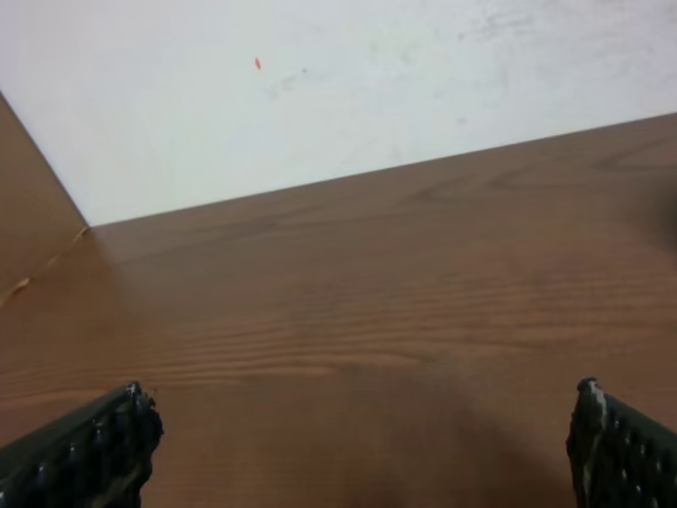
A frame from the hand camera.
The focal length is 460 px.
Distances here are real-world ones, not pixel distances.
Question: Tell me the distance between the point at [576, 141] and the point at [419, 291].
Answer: Best guess: 31.3 centimeters.

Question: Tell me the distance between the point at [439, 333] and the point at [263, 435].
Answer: Best guess: 14.0 centimeters.

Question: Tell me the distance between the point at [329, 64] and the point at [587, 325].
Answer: Best guess: 41.5 centimeters.

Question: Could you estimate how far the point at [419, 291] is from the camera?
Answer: 37.9 centimeters or so.

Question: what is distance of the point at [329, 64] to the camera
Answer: The depth is 55.1 centimeters.

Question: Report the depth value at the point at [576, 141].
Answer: The depth is 53.1 centimeters.

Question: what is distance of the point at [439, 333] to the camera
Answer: Maybe 33.2 centimeters.

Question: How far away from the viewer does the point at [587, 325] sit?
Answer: I'd say 29.9 centimeters.

